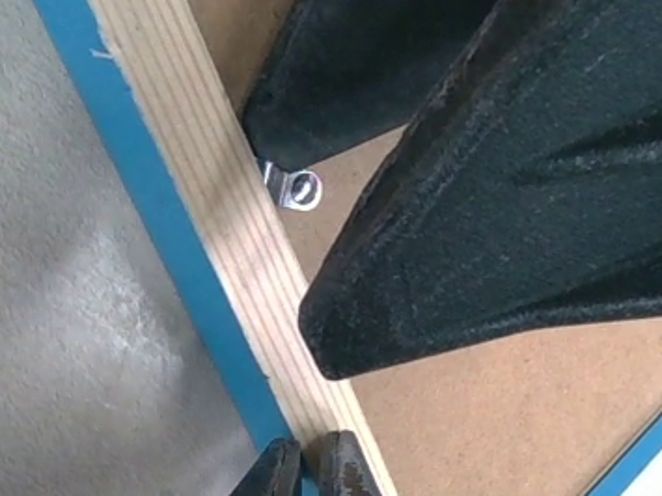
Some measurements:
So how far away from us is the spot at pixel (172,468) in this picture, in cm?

15.0 cm.

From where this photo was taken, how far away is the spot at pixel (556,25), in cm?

Its depth is about 7.5 cm.

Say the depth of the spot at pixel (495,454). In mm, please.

Close to 196 mm.

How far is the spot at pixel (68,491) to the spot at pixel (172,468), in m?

My estimate is 0.020 m.

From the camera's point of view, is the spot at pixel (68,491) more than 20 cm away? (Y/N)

N.

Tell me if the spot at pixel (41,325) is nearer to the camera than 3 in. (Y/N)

N.

